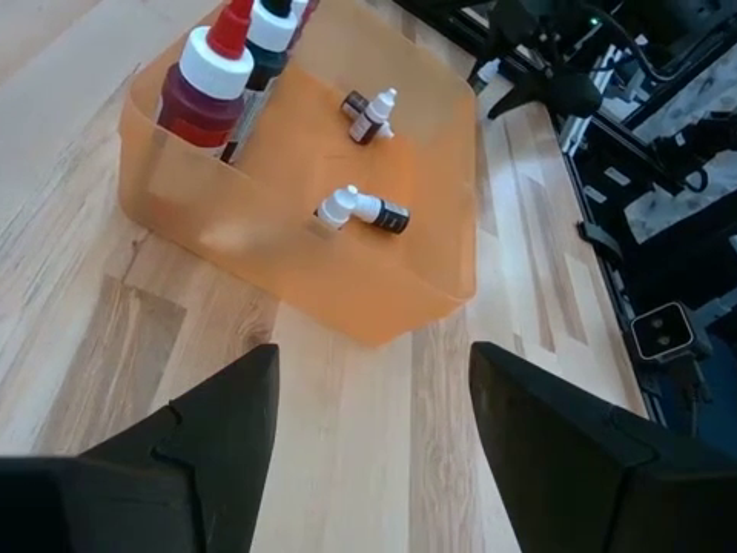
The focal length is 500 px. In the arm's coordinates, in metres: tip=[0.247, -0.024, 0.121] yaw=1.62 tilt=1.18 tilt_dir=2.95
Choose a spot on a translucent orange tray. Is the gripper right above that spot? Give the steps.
Translucent orange tray: pixel (376, 281)
Going straight down, the gripper lands at: (195, 528)
Gap right in the image: about 0.049 m
Gap up in the image: about 0.104 m
Image right, in the arm's axes = (cos(yaw), sin(yaw)) = (cos(1.62), sin(1.62)) = (-0.049, 0.999)
Image up, in the arm's axes = (-sin(yaw), cos(yaw)) = (-0.999, -0.049)
Move = gap right * image right + gap up * image up = 0.049 * (-0.049, 0.999) + 0.104 * (-0.999, -0.049) = (-0.106, 0.044) m
Goal = tip + move = (0.247, -0.024) + (-0.106, 0.044) = (0.141, 0.020) m
Length of the move = sqrt((-0.106)^2 + 0.044^2) = 0.115 m
Lined up (within 0.02 m)? 0.115 >= 0.02, so no
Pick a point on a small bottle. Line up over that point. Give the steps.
Small bottle: pixel (372, 117)
Going straight down, the gripper lands at: (195, 528)
Gap right in the image: about 0.065 m
Gap up in the image: about 0.293 m
Image right, in the arm's axes = (cos(yaw), sin(yaw)) = (cos(1.62), sin(1.62)) = (-0.049, 0.999)
Image up, in the arm's axes = (-sin(yaw), cos(yaw)) = (-0.999, -0.049)
Move = gap right * image right + gap up * image up = 0.065 * (-0.049, 0.999) + 0.293 * (-0.999, -0.049) = (-0.296, 0.051) m
Goal = tip + move = (0.247, -0.024) + (-0.296, 0.051) = (-0.049, 0.027) m
Length of the move = sqrt((-0.296)^2 + 0.051^2) = 0.300 m
Already lined up (within 0.02 m)? 0.300 >= 0.02, so no
